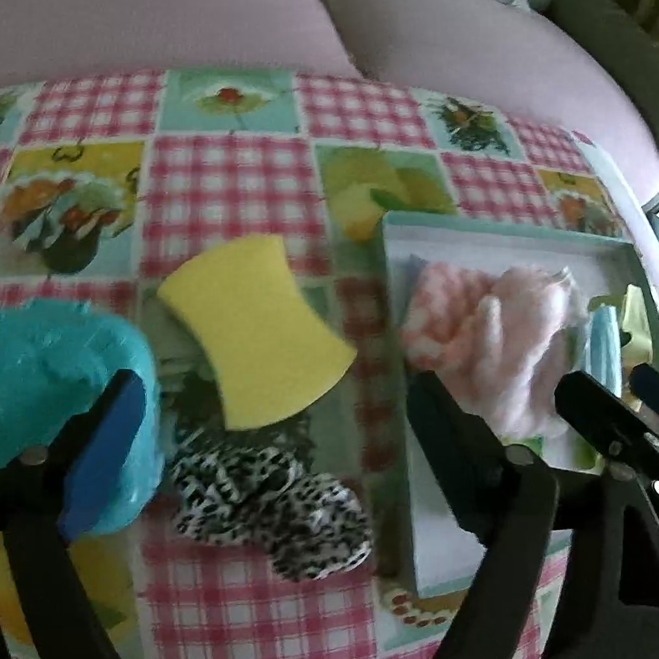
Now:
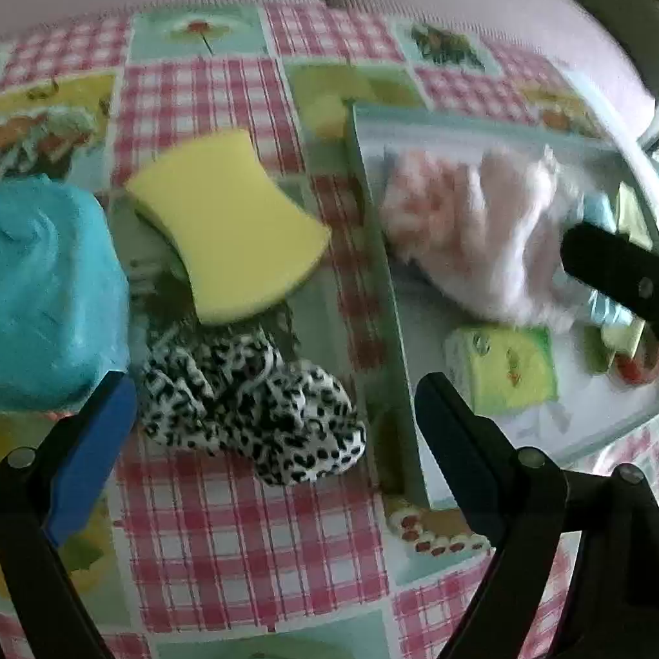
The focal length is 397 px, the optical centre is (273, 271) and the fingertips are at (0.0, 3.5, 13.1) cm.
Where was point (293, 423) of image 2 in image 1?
[309, 531]
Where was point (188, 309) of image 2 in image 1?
[215, 411]
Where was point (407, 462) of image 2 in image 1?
[403, 553]
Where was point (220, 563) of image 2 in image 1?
[231, 630]
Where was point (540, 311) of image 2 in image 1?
[538, 424]
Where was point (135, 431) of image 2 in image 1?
[162, 516]
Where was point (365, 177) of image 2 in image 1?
[389, 292]
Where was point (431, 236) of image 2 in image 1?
[447, 364]
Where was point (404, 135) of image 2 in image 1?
[429, 237]
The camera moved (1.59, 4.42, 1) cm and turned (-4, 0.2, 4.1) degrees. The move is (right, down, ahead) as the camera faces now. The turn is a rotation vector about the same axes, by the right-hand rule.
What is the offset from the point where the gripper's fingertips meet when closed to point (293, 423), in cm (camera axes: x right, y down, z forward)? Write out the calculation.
Match in image 1: (309, 531)
Lens distortion: too large to triangulate
Depth: about 14.7 cm
Right of the camera: about 0.8 cm
Down from the camera: about 5.9 cm
From the fingertips = (right, down, depth) - fingertips = (0.8, 5.9, 14.7) - (0.0, 3.5, 13.1) = (0.8, 2.4, 1.6) cm
Between the fingers? no
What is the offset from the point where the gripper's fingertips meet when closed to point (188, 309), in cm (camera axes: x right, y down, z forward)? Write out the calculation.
Match in image 1: (215, 411)
Lens distortion: too large to triangulate
Depth: about 20.1 cm
Right of the camera = (x - centre x) * depth / focal length = (188 - 273) * 20.1 / 397 = -4.3 cm
Down from the camera = (y - centre y) * depth / focal length = (309 - 271) * 20.1 / 397 = 1.9 cm
From the fingertips = (right, down, depth) - fingertips = (-4.3, 1.9, 20.1) - (0.0, 3.5, 13.1) = (-4.3, -1.6, 7.0) cm
Between the fingers? no
